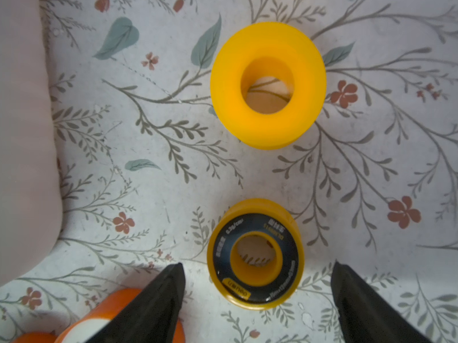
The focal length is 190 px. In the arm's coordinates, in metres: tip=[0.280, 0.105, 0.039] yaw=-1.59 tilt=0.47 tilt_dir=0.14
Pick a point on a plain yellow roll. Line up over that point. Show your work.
Plain yellow roll: at (225, 85)
Where the gripper would land: (261, 251)
Error right in the image ≈ -0.018 m
Error up in the image ≈ 0.089 m
Image right, in the arm's axes = (cos(yaw), sin(yaw)) = (cos(-1.59), sin(-1.59)) = (-0.019, -1.000)
Image up, in the arm's axes = (-sin(yaw), cos(yaw)) = (1.000, -0.019)
Move = error right × image right + error up × image up = -0.018 × (-0.019, -1.000) + 0.089 × (1.000, -0.019) = (0.089, 0.016) m
Goal = tip + move = (0.280, 0.105) + (0.089, 0.016) = (0.369, 0.121) m
Length of the move = √(0.089² + 0.016²) = 0.090 m
Lined up already (within 0.02 m)? 0.090 ≥ 0.02, so no
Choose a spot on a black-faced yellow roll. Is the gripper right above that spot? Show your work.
Black-faced yellow roll: at (221, 251)
Where the gripper would land: (261, 251)
Error right in the image ≈ -0.021 m
Error up in the image ≈ 0.007 m
Image right, in the arm's axes = (cos(yaw), sin(yaw)) = (cos(-1.59), sin(-1.59)) = (-0.019, -1.000)
Image up, in the arm's axes = (-sin(yaw), cos(yaw)) = (1.000, -0.019)
Move = error right × image right + error up × image up = -0.021 × (-0.019, -1.000) + 0.007 × (1.000, -0.019) = (0.007, 0.021) m
Goal = tip + move = (0.280, 0.105) + (0.007, 0.021) = (0.287, 0.126) m
Length of the move = √(0.007² + 0.021²) = 0.022 m
Lined up (within 0.02 m)? 0.022 ≥ 0.02, so no
